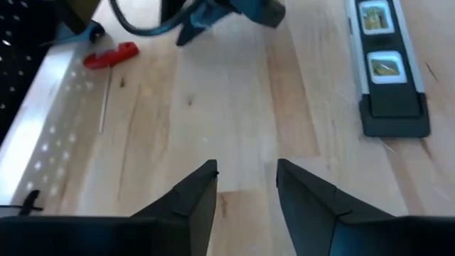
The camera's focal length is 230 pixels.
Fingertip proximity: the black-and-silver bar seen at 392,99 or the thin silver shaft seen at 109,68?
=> black-and-silver bar
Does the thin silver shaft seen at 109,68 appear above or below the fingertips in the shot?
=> above
